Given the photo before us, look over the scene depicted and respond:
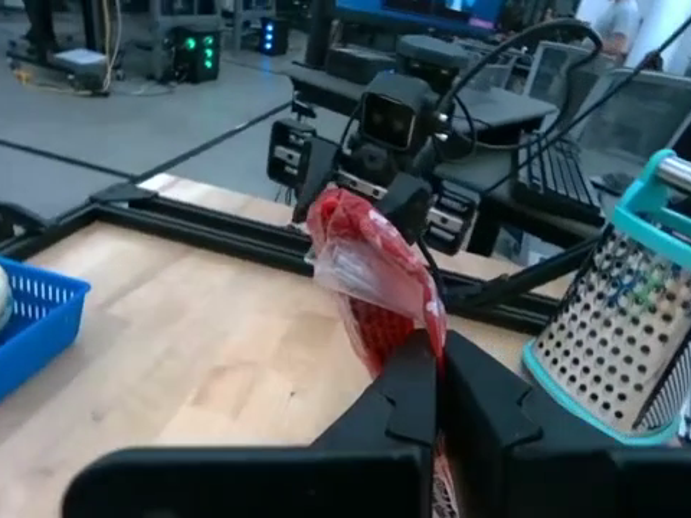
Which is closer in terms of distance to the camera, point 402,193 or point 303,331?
point 402,193

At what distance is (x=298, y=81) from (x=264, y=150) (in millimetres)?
2387

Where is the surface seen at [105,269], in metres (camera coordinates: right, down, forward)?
(-0.274, 0.013, 0.560)

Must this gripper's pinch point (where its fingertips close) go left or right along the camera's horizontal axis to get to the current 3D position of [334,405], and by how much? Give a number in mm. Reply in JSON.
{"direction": "left", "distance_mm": 29}

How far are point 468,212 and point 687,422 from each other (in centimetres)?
32.5

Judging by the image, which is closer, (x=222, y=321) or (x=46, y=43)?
(x=222, y=321)

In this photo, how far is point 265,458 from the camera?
3.6 cm

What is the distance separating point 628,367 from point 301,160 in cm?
34.1

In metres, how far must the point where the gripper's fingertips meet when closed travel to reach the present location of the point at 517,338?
0.489

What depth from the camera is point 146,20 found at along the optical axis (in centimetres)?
387.8

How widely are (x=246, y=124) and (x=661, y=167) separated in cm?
365.1

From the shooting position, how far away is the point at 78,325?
43.2cm

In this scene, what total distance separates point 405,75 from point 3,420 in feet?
1.342

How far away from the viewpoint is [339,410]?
42.3cm

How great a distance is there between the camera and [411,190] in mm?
342

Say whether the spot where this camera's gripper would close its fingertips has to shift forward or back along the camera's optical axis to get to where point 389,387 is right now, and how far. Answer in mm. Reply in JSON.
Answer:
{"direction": "back", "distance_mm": 33}

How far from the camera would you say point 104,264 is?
22.35 inches

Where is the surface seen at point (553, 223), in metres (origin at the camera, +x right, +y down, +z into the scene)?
(0.359, -0.061, 0.775)

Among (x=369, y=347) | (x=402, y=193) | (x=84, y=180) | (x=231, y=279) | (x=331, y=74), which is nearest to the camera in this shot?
(x=369, y=347)

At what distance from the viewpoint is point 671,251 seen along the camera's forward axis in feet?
1.200

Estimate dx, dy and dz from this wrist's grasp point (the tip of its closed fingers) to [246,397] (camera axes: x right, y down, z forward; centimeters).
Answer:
(-10.7, 10.3, 31.4)

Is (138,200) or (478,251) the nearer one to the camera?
(138,200)

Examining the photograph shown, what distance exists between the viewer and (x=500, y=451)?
5.9 cm

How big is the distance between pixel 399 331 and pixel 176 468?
7.6 cm

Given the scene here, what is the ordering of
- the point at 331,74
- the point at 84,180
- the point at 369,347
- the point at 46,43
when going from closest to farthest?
the point at 369,347, the point at 331,74, the point at 84,180, the point at 46,43

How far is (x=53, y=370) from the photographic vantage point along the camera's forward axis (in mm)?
422

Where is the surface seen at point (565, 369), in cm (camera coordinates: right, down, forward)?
(22.3, 11.2, 45.3)
